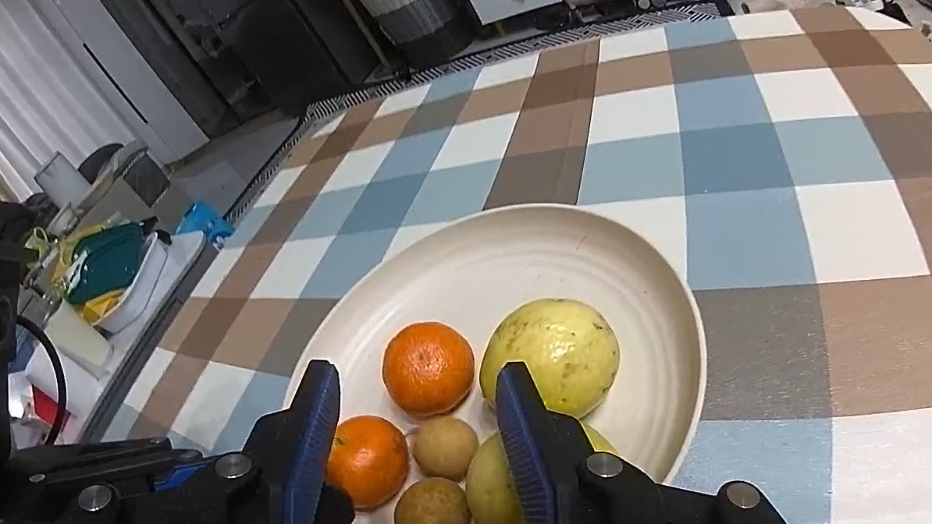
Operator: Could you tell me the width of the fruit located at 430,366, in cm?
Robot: About 4 centimetres.
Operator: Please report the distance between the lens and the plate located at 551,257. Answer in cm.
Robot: That's 25 centimetres.
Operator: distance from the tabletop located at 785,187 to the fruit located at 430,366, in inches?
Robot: I'd say 8 inches.
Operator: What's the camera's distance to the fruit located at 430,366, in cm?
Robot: 20 centimetres.
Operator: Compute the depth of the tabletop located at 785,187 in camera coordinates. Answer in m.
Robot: It's 0.20 metres away.
